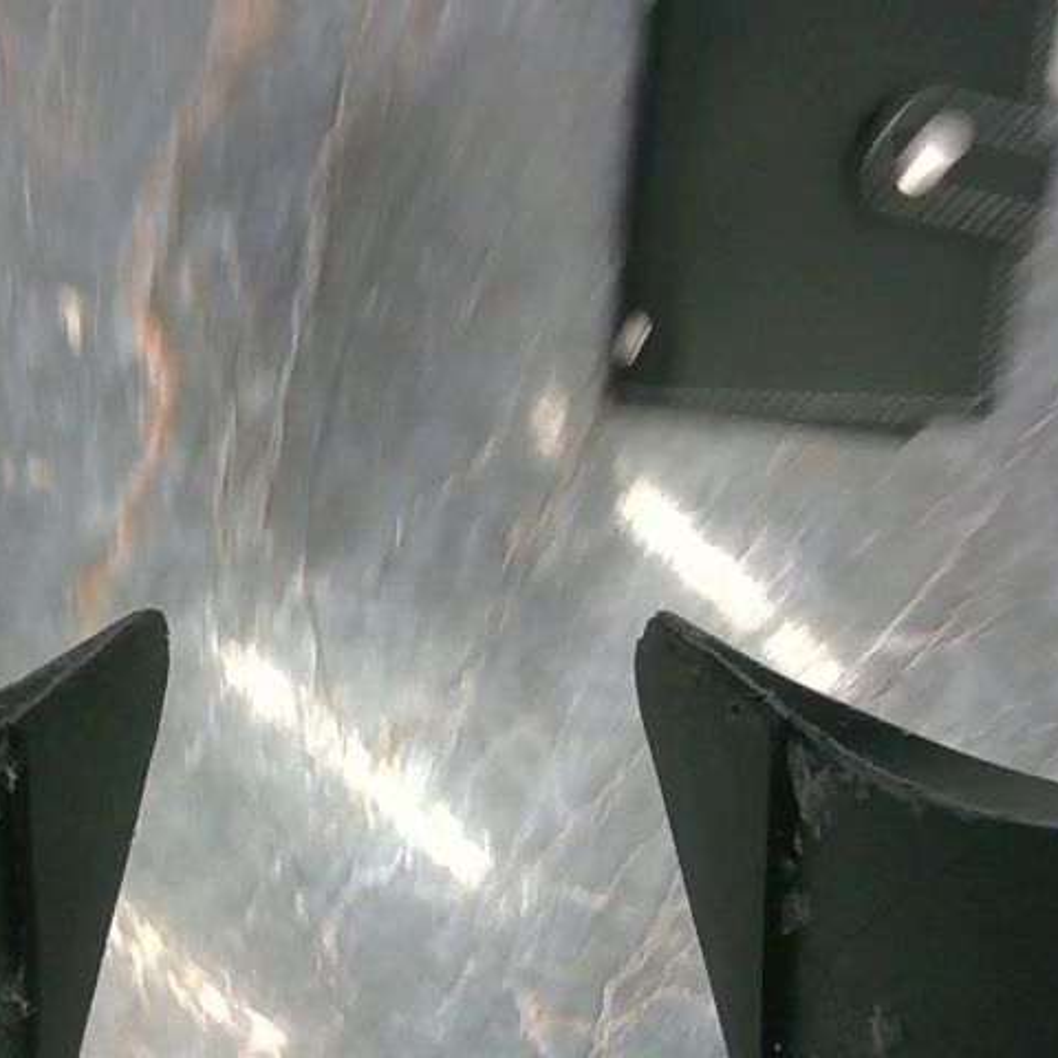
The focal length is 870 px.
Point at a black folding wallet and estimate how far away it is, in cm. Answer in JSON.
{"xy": [843, 155], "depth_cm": 17.4}
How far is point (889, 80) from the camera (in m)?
0.171
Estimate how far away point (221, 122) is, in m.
0.191
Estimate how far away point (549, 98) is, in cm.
18.6
